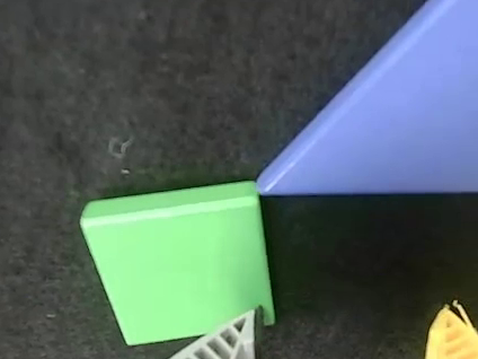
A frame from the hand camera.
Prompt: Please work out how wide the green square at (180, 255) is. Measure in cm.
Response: Somewhere near 3.6 centimeters.

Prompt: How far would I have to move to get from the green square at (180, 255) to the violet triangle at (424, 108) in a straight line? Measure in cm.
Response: Roughly 5.6 centimeters.

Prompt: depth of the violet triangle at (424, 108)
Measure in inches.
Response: Looks like 3.6 inches.

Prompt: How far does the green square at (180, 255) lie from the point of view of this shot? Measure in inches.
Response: Depth: 4.3 inches.

